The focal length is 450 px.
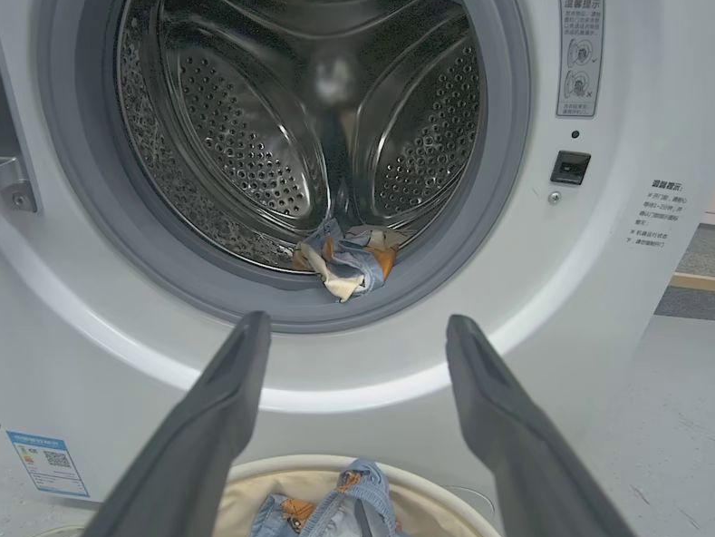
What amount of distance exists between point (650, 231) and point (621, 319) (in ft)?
0.253

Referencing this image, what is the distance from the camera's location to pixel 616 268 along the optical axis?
32.0 cm

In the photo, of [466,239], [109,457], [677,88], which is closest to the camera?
[677,88]

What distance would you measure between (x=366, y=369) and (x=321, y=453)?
0.109 meters

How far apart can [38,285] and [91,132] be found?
5.58 inches

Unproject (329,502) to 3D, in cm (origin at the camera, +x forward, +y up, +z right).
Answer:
(39.1, -20.9, -2.5)

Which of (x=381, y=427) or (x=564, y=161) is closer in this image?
(x=564, y=161)

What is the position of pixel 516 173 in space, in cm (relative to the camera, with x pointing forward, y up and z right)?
(30.7, 6.6, 11.1)

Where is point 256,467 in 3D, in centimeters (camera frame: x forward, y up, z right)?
(39.4, -17.7, -9.0)

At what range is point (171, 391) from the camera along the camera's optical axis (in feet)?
1.374

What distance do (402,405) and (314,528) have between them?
0.133 m

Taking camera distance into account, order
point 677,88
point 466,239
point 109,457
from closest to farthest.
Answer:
point 677,88 → point 466,239 → point 109,457

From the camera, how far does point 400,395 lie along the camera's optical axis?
406 millimetres

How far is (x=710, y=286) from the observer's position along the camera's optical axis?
3.354ft

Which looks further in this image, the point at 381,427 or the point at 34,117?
the point at 381,427

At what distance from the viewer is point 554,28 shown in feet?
0.865

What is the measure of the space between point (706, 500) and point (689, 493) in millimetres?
26

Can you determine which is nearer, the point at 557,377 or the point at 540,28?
the point at 540,28

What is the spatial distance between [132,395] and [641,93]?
1.579ft

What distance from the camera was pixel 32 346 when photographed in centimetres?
40.7

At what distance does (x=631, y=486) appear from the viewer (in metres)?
0.654

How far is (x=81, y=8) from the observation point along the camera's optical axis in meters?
0.276

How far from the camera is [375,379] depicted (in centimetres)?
41.8
